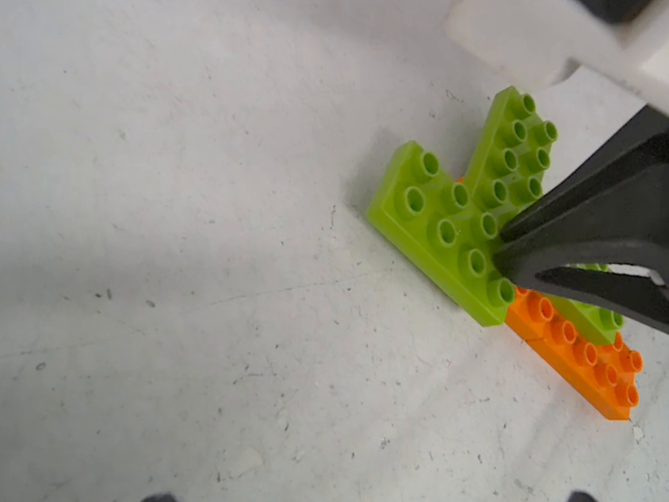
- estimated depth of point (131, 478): 13.1cm.
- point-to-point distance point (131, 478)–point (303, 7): 15.0cm.
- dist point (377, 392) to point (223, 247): 6.8cm.
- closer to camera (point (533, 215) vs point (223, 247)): Point (223, 247).
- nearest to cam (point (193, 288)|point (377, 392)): Point (193, 288).
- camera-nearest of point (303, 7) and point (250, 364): Point (250, 364).
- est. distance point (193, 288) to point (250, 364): 2.6cm.
